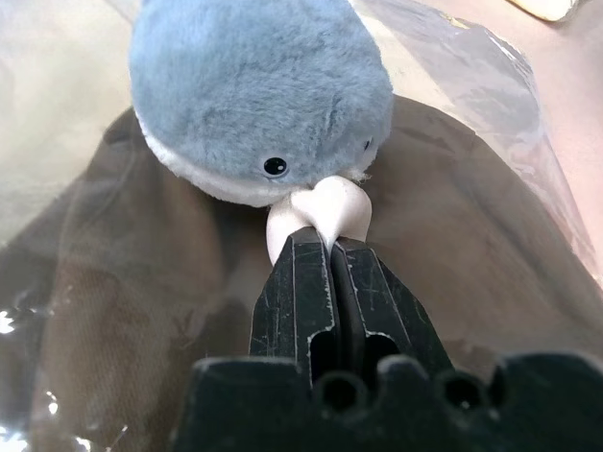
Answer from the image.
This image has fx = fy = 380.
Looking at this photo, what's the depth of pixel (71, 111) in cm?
15.7 centimetres.
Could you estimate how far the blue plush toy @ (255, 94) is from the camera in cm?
9.4 centimetres.
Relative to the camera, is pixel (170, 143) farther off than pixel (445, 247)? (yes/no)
No.
